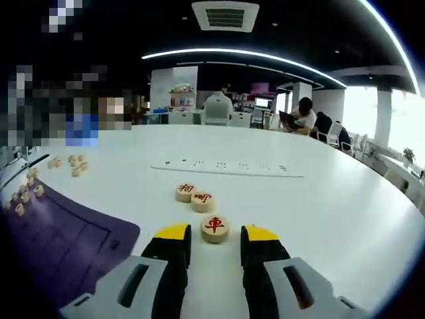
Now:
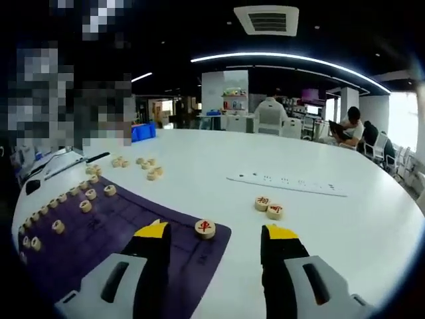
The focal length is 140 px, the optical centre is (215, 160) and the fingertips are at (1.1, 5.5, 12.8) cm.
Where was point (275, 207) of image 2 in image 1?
[202, 196]
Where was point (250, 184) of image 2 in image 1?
[176, 171]
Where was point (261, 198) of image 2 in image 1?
[184, 185]
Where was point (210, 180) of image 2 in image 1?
[133, 170]
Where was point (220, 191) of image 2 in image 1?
[139, 182]
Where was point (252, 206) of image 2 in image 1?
[172, 196]
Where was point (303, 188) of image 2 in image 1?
[245, 171]
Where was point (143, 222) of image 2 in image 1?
[56, 222]
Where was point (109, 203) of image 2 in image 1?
[36, 204]
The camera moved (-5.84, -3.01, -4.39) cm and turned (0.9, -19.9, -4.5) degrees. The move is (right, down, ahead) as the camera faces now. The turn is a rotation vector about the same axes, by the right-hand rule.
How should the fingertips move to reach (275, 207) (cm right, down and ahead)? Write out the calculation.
Match in image 1: (202, 196)
Lens distortion: too large to triangulate
Depth by eye ≈ 19.6 cm
Right of the camera ≈ 9.4 cm
Down from the camera ≈ 7.4 cm
Offset = (right, down, depth) - fingertips = (9.4, 7.4, 19.6) - (1.1, 5.5, 12.8) = (8.3, 1.9, 6.8) cm
Between the fingers? no
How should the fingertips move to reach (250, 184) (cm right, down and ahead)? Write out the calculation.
Match in image 1: (176, 171)
Lens distortion: too large to triangulate
Depth by eye ≈ 28.6 cm
Right of the camera ≈ 7.4 cm
Down from the camera ≈ 5.1 cm
Offset = (right, down, depth) - fingertips = (7.4, 5.1, 28.6) - (1.1, 5.5, 12.8) = (6.3, -0.4, 15.8) cm
Between the fingers? no
